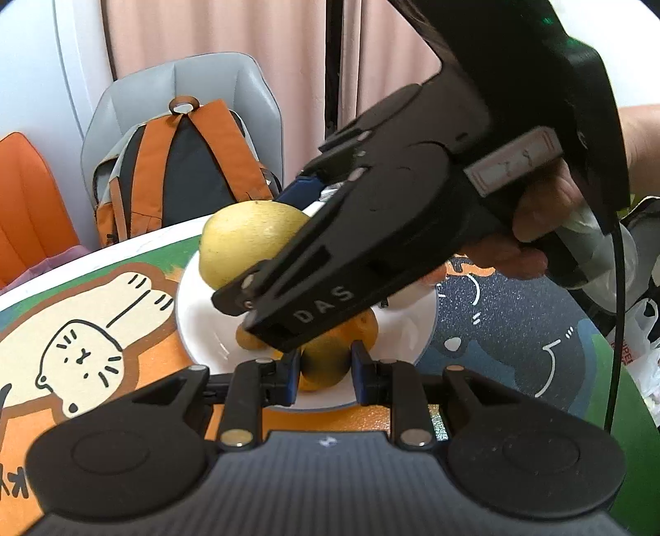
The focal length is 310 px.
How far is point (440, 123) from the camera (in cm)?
9.0
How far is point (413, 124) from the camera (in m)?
0.106
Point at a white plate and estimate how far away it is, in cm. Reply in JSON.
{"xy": [207, 332], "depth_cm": 21.9}
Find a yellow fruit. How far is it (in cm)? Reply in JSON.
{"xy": [246, 233], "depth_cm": 15.2}
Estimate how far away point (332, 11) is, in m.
1.029
